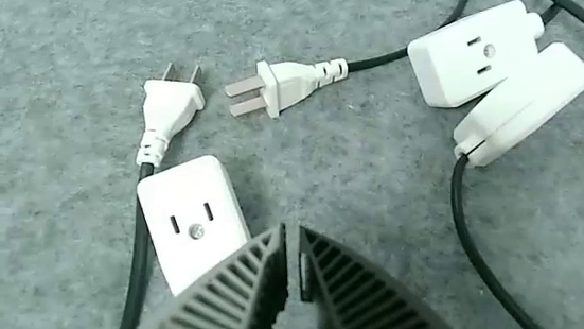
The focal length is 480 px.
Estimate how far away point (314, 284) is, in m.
0.107
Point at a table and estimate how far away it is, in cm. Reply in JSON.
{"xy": [351, 178], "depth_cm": 19.4}
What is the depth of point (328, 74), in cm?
20.6
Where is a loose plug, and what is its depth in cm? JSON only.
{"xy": [279, 86], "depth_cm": 19.4}
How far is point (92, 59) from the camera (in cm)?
22.8
